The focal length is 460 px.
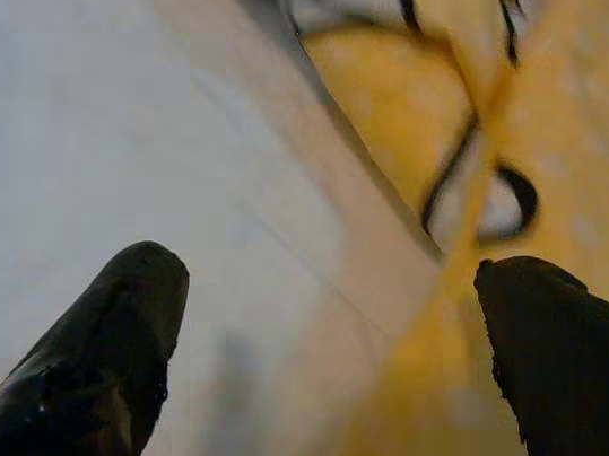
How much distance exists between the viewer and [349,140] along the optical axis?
219mm

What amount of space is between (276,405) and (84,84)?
0.17m

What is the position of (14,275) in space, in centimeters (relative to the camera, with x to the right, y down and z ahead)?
(-11.0, 1.8, 17.2)

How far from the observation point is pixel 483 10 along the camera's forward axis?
0.19 metres

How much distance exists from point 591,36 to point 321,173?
133 millimetres

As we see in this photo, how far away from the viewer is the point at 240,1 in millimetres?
262

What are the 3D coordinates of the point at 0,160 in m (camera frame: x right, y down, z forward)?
(-0.130, -0.029, 0.193)

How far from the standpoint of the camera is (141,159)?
8.09 inches

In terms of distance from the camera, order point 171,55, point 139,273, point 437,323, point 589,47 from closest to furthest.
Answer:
point 139,273, point 437,323, point 589,47, point 171,55

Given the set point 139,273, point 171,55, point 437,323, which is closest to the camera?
point 139,273

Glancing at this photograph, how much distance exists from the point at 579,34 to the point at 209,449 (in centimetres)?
22.7

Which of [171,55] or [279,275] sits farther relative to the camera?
[171,55]

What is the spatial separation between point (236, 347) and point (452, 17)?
0.515ft

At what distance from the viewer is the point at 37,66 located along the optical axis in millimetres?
222

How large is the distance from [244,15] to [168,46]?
1.85 inches

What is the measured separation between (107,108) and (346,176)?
11.7 cm

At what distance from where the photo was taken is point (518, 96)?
181 millimetres

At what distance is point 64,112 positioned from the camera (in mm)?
211

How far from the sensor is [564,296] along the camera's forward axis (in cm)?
8.1

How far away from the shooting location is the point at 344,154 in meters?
0.22

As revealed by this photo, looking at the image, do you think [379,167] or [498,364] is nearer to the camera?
[498,364]

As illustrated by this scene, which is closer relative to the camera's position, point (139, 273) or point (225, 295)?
point (139, 273)

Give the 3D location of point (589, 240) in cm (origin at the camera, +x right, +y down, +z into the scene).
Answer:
(9.3, 0.4, 15.1)
